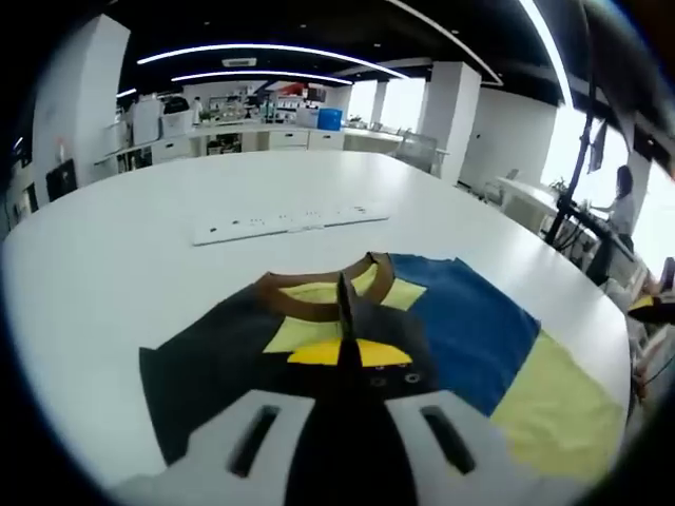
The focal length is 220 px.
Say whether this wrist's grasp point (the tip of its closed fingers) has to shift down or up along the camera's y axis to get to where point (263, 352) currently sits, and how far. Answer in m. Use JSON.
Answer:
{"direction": "down", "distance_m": 0.023}

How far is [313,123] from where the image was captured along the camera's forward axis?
2320mm

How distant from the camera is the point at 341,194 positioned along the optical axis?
1.408 ft

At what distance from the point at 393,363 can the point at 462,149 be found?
4.712 meters

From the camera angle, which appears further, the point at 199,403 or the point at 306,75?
the point at 306,75

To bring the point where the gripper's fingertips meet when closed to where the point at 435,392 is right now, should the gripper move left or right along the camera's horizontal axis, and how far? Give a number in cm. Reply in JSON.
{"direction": "right", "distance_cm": 3.4}

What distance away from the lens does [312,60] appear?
455.3cm

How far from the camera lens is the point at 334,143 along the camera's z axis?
219.6 centimetres

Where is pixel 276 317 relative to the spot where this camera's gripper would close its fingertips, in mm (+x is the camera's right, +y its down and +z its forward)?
(-53, 5, 40)

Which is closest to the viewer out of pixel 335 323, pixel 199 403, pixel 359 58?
pixel 199 403

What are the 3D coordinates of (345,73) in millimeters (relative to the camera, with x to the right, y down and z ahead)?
(-49, -5480, 5422)

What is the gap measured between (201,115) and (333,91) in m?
4.495

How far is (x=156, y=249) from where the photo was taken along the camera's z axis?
207 mm

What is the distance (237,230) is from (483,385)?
0.319 meters

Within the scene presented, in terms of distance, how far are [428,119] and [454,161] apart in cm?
97.7

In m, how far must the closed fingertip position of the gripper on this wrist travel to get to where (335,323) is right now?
0.048

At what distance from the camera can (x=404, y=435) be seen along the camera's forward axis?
45 millimetres

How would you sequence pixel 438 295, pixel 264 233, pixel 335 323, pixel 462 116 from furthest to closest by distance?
pixel 462 116 → pixel 264 233 → pixel 438 295 → pixel 335 323

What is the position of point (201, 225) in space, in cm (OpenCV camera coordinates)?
(-20.7, -3.3, 26.9)

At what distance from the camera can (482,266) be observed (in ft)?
0.922

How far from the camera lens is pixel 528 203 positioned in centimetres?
159.1

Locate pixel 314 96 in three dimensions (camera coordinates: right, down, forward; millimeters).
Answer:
(-738, -3475, 4228)

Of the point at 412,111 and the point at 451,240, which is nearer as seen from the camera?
the point at 451,240

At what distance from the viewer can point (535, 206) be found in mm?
1395

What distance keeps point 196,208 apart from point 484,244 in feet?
1.654

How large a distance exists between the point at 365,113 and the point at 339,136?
4.775 meters

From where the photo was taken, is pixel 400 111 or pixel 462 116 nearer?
pixel 462 116
